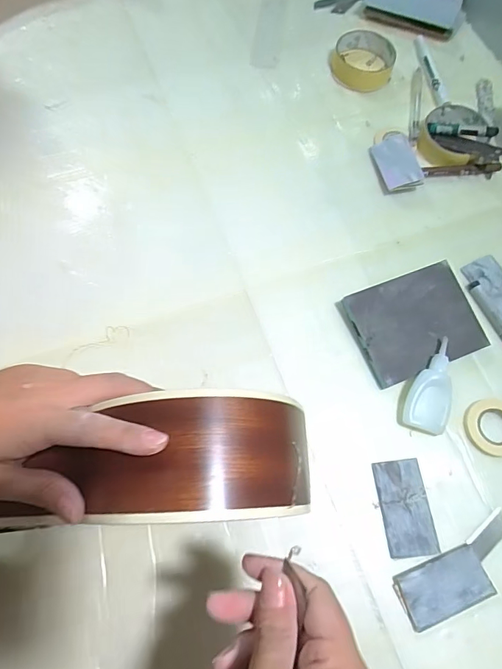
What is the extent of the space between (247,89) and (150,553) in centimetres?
52.7

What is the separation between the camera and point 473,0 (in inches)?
23.93

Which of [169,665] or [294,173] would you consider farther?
[294,173]

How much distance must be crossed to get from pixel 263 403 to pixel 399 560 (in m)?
0.228

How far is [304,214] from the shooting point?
1.609ft

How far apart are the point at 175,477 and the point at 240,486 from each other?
0.111 feet

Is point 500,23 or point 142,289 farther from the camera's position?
point 500,23

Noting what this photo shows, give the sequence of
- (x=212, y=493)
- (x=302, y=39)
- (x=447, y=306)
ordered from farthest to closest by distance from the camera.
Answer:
(x=302, y=39) → (x=447, y=306) → (x=212, y=493)

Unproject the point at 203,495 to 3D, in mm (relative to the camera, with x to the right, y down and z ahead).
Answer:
(-24, 81, 220)

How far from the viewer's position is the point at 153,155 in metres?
0.521

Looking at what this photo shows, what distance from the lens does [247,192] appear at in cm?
50.8

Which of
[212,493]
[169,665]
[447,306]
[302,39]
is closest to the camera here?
[212,493]

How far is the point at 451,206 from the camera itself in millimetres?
504

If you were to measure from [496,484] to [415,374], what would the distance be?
120 millimetres

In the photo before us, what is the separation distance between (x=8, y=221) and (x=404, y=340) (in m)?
0.442

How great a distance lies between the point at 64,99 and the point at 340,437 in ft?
1.711

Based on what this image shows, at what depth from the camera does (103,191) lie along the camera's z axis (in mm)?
503

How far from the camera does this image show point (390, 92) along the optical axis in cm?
56.1

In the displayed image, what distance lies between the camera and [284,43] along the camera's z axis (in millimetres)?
582

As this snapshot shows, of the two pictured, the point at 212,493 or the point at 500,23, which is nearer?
the point at 212,493

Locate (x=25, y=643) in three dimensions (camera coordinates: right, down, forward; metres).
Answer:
(-0.175, 0.241, 0.340)

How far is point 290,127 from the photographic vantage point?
0.531 meters

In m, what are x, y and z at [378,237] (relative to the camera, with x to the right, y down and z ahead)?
(0.141, -0.108, 0.484)
